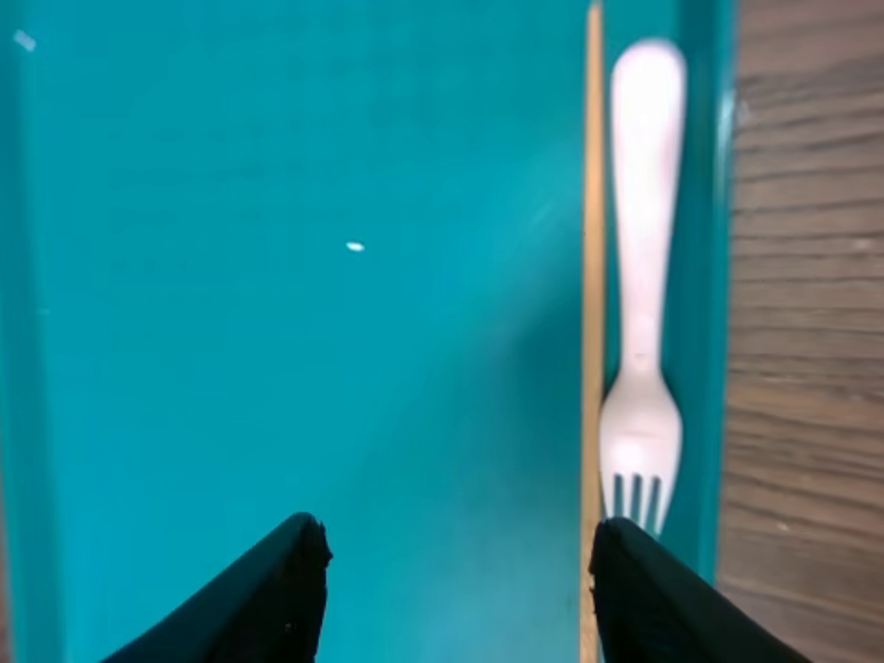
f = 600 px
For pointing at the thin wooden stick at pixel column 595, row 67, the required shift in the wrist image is up.
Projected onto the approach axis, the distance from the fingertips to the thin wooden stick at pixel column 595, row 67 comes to 0.142 metres.
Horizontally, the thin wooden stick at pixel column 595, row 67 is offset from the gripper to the right.
